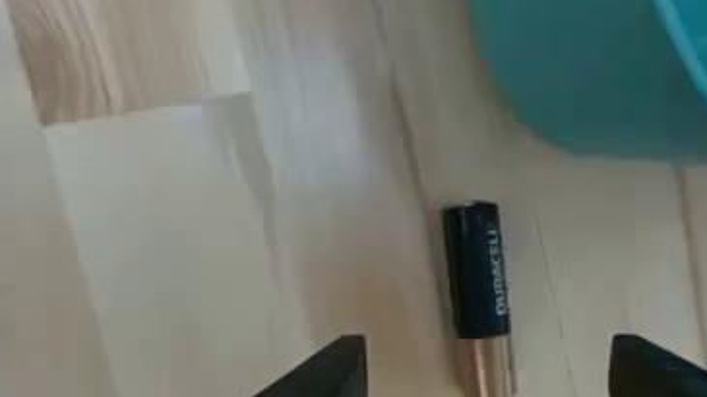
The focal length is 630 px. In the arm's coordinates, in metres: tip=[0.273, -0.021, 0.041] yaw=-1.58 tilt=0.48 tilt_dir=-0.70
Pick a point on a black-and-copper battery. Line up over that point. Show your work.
Black-and-copper battery: pixel (471, 217)
Spot straight below the gripper: (410, 332)
Offset right in the image ≈ 0.012 m
Offset up in the image ≈ 0.028 m
Image right, in the arm's axes = (cos(yaw), sin(yaw)) = (cos(-1.58), sin(-1.58)) = (-0.009, -1.000)
Image up, in the arm's axes = (-sin(yaw), cos(yaw)) = (1.000, -0.009)
Move = offset right · image right + offset up · image up = 0.012 · (-0.009, -1.000) + 0.028 · (1.000, -0.009) = (0.028, -0.012) m
New position = tip + move = (0.273, -0.021) + (0.028, -0.012) = (0.301, -0.033) m
Length of the move = √(0.028² + (-0.012)²) = 0.030 m
Lined up to begin with (within 0.02 m)? 0.030 ≥ 0.02, so no
